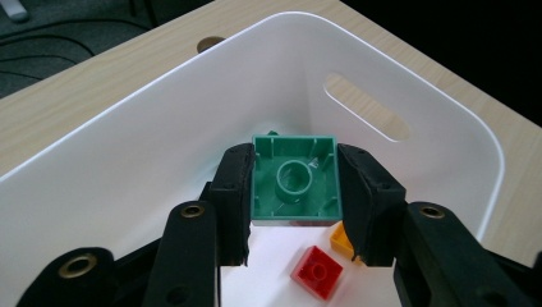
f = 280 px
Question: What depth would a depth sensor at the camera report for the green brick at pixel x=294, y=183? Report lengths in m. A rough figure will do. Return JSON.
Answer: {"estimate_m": 0.10}

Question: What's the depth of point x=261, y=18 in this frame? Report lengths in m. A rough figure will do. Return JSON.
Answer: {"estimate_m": 0.44}

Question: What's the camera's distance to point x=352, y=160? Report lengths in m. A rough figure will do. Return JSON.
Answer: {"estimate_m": 0.08}

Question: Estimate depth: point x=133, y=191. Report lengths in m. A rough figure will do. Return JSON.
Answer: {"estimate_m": 0.21}

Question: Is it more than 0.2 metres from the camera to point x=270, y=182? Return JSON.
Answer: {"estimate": false}

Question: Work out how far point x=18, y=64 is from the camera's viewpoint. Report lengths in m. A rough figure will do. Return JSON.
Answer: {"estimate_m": 1.13}

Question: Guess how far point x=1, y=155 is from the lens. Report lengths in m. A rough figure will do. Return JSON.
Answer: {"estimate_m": 0.28}

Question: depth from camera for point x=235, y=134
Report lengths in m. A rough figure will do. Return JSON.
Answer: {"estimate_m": 0.28}

